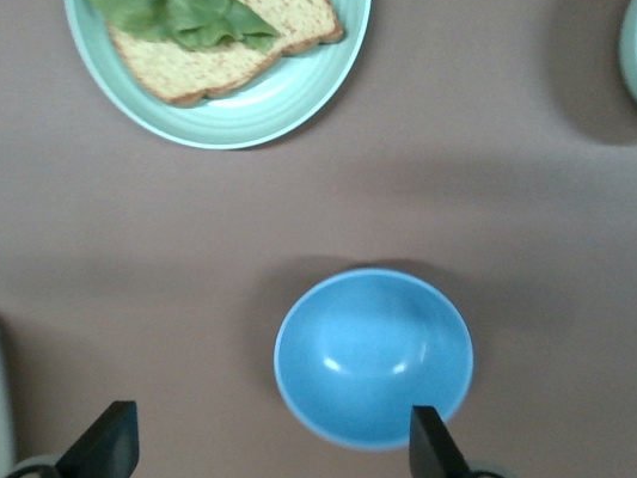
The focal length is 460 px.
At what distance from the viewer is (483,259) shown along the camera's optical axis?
0.35m

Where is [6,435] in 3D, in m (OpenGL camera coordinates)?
(-0.269, -0.169, -0.381)

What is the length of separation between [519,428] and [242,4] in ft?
1.26

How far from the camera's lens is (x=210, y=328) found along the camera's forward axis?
0.38 metres

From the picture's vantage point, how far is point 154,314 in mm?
374

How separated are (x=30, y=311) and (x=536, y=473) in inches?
17.67

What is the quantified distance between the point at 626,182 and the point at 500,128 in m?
0.10

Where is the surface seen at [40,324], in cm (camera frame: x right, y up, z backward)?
(-23.6, -7.2, -38.1)

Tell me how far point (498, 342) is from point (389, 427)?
110 mm

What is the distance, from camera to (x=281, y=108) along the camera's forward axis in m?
0.32

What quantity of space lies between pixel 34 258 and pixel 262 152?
208 millimetres

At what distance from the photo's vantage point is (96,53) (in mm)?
313

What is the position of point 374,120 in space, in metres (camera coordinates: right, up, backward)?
(0.040, 0.085, -0.336)

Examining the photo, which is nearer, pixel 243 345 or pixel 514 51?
pixel 514 51

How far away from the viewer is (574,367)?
14.46 inches

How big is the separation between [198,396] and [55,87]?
26.8 centimetres

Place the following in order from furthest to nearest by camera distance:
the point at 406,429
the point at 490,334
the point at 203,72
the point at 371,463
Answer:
1. the point at 371,463
2. the point at 490,334
3. the point at 406,429
4. the point at 203,72

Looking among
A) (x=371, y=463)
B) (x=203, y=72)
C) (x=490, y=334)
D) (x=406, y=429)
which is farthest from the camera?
(x=371, y=463)

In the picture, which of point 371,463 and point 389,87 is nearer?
point 389,87

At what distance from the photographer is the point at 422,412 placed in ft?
0.46

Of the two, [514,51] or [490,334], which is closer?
[514,51]

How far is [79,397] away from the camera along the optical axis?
394mm

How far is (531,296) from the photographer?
35.8 cm
